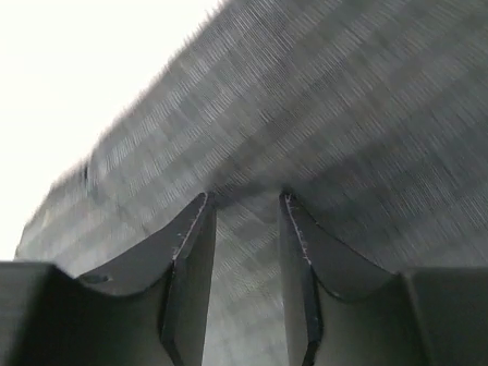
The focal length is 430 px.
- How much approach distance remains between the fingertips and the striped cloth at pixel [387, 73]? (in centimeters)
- 1.7 centimeters.
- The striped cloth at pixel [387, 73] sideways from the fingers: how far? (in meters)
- 0.043 meters to the right.
